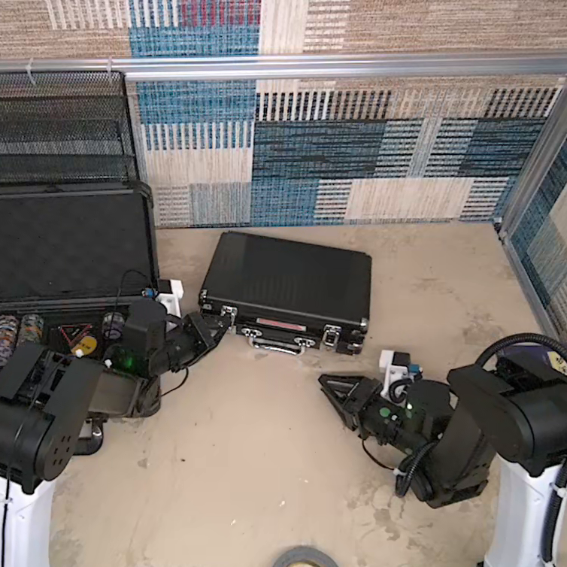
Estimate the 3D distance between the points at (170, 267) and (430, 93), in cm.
59.0
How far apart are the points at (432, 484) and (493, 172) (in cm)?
70.1
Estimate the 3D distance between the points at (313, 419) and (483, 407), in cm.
39.0
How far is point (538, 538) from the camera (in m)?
0.605
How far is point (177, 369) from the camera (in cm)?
89.9
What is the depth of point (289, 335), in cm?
100.4
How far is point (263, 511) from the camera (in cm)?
85.5
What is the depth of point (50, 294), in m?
1.047
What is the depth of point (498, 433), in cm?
57.5
